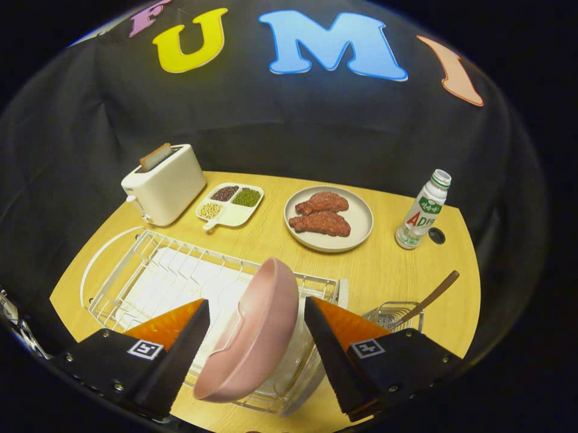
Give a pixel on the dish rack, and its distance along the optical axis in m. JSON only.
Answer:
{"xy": [147, 270], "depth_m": 0.339}

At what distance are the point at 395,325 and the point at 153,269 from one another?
47.0cm

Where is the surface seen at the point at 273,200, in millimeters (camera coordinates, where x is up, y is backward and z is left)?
(49, -527, 40)

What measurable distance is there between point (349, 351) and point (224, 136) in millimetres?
673

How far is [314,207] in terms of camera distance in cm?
46.8

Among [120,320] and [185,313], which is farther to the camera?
[120,320]

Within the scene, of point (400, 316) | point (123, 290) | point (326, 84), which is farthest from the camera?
point (326, 84)

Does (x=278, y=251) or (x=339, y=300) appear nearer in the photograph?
(x=339, y=300)

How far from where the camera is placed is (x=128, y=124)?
57.8 centimetres

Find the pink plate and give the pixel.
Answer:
[255,331]

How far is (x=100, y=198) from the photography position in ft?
2.146

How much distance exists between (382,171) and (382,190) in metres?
0.072

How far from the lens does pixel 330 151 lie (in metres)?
0.536

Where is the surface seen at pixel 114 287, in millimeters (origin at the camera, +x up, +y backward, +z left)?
(-190, -297, 401)

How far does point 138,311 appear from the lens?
26.0 cm

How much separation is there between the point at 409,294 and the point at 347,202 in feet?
0.942

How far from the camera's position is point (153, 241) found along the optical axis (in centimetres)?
40.4

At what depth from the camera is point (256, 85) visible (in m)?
0.440

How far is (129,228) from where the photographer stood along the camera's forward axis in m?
0.456
